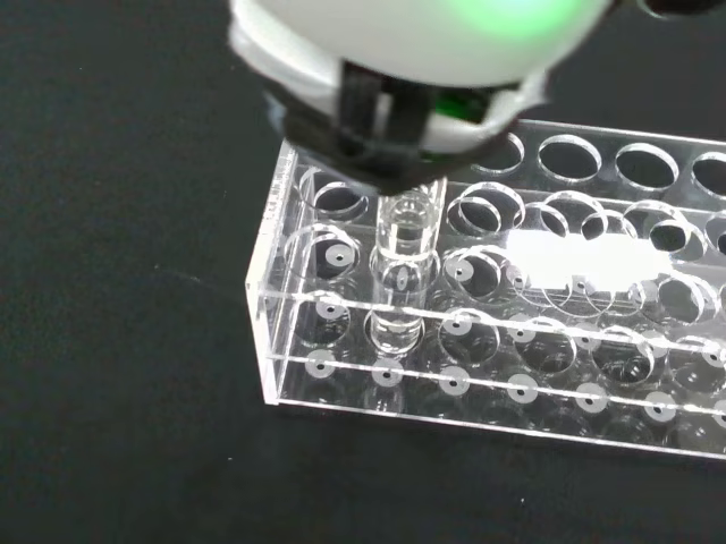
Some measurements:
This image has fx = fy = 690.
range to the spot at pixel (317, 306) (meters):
0.237
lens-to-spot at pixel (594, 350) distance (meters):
0.223
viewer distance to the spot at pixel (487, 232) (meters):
0.215
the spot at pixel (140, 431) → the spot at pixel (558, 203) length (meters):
0.156
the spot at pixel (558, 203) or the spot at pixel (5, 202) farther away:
spot at pixel (5, 202)
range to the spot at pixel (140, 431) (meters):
0.234
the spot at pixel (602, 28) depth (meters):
0.377
